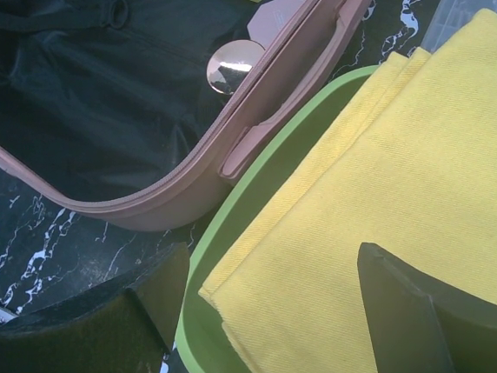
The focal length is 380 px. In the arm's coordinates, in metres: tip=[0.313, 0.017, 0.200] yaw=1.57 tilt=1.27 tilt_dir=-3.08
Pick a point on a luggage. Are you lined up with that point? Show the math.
Luggage: pixel (58, 71)
Where the gripper would land, going straight down: (297, 282)
Offset right in the picture ≈ -0.298 m
Offset up in the picture ≈ 0.281 m
Picture right, in the arm's axes = (cos(yaw), sin(yaw)) = (cos(1.57), sin(1.57)) = (0.001, 1.000)
Picture up, in the arm's axes = (-sin(yaw), cos(yaw)) = (-1.000, 0.001)
Move = offset right × picture right + offset up × picture up = -0.298 × (0.001, 1.000) + 0.281 × (-1.000, 0.001) = (-0.281, -0.298) m
Goal = tip + move = (0.313, 0.017) + (-0.281, -0.298) = (0.032, -0.281) m
Length of the move = √((-0.281)² + (-0.298)²) = 0.410 m
Lined up (within 0.02 m)? 0.410 ≥ 0.02, so no
